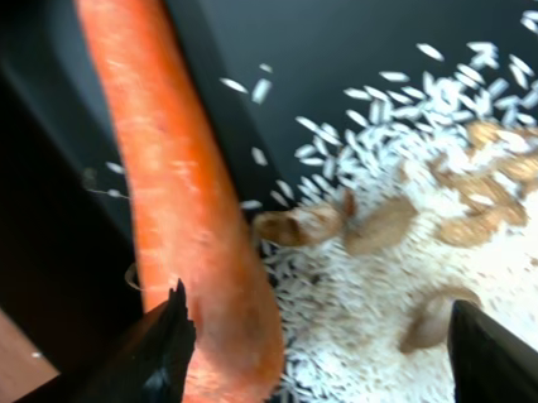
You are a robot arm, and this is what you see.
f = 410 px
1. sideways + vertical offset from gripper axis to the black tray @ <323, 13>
The gripper should go 0.2 cm to the right and 6.3 cm up.
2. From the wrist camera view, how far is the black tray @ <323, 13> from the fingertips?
Something like 8.2 cm.
